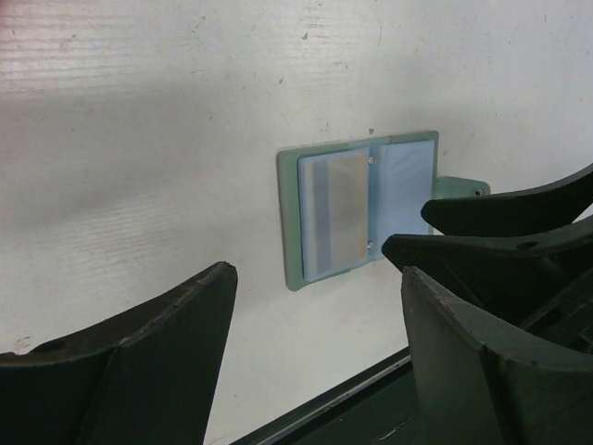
Quick one: depth of the spot at 121,216, in inches? A rough figure will do. Reply in plain English.
Answer:
Estimated at 9 in.
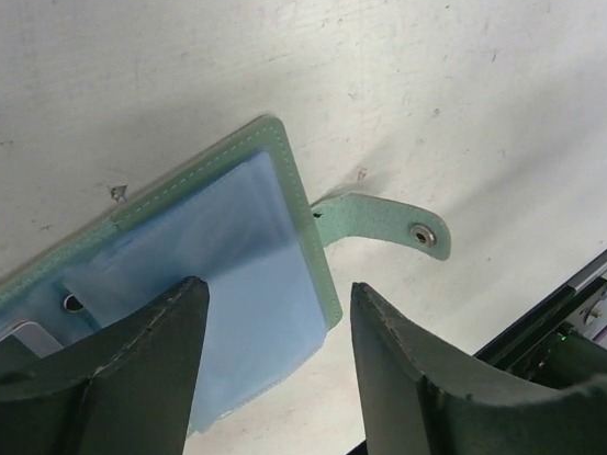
Quick one: depth of the spot at 377,22, in inches? A rough figure will do. Reply in plain English.
Answer:
Estimated at 6 in.
